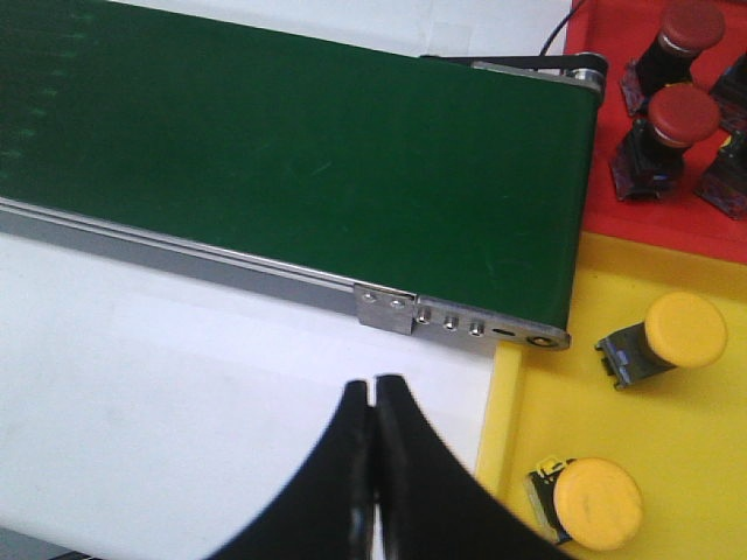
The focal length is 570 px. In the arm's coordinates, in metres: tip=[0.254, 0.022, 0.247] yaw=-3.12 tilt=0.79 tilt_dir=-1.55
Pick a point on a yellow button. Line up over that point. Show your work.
Yellow button: pixel (598, 501)
Where the gripper would land: (387, 495)
Offset right in the image: about 0.092 m
Offset up in the image: about -0.008 m
Image right, in the arm's axes = (cos(yaw), sin(yaw)) = (cos(-3.12), sin(-3.12)) = (-1.000, -0.022)
Image up, in the arm's axes = (-sin(yaw), cos(yaw)) = (0.022, -1.000)
Move = offset right * image right + offset up * image up = 0.092 * (-1.000, -0.022) + (-0.008) * (0.022, -1.000) = (-0.092, 0.006) m
Goal = tip + move = (0.254, 0.022) + (-0.092, 0.006) = (0.162, 0.028) m
Distance to move = sqrt((-0.092)^2 + 0.006^2) = 0.092 m
Lined up before the move (within 0.02 m)? 0.092 >= 0.02, so no
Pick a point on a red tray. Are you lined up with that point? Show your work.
Red tray: pixel (619, 29)
Where the gripper would land: (387, 495)
Offset right in the image: about 0.187 m
Offset up in the image: about 0.327 m
Image right, in the arm's axes = (cos(yaw), sin(yaw)) = (cos(-3.12), sin(-3.12)) = (-1.000, -0.022)
Image up, in the arm's axes = (-sin(yaw), cos(yaw)) = (0.022, -1.000)
Move = offset right * image right + offset up * image up = 0.187 * (-1.000, -0.022) + 0.327 * (0.022, -1.000) = (-0.180, -0.331) m
Goal = tip + move = (0.254, 0.022) + (-0.180, -0.331) = (0.074, -0.309) m
Distance to move = sqrt((-0.180)^2 + (-0.331)^2) = 0.377 m
Lined up (within 0.02 m)? 0.377 >= 0.02, so no
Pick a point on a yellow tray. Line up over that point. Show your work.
Yellow tray: pixel (672, 428)
Where the gripper would land: (387, 495)
Offset right in the image: about 0.166 m
Offset up in the image: about 0.032 m
Image right, in the arm's axes = (cos(yaw), sin(yaw)) = (cos(-3.12), sin(-3.12)) = (-1.000, -0.022)
Image up, in the arm's axes = (-sin(yaw), cos(yaw)) = (0.022, -1.000)
Move = offset right * image right + offset up * image up = 0.166 * (-1.000, -0.022) + 0.032 * (0.022, -1.000) = (-0.165, -0.036) m
Goal = tip + move = (0.254, 0.022) + (-0.165, -0.036) = (0.089, -0.014) m
Distance to move = sqrt((-0.165)^2 + (-0.036)^2) = 0.169 m
Lined up before the move (within 0.02 m)? 0.169 >= 0.02, so no
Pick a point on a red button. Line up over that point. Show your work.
Red button: pixel (683, 111)
Where the gripper would land: (387, 495)
Offset right in the image: about 0.171 m
Offset up in the image: about 0.190 m
Image right, in the arm's axes = (cos(yaw), sin(yaw)) = (cos(-3.12), sin(-3.12)) = (-1.000, -0.022)
Image up, in the arm's axes = (-sin(yaw), cos(yaw)) = (0.022, -1.000)
Move = offset right * image right + offset up * image up = 0.171 * (-1.000, -0.022) + 0.190 * (0.022, -1.000) = (-0.167, -0.194) m
Goal = tip + move = (0.254, 0.022) + (-0.167, -0.194) = (0.087, -0.172) m
Distance to move = sqrt((-0.167)^2 + (-0.194)^2) = 0.256 m
Lined up before the move (within 0.02 m)? 0.256 >= 0.02, so no
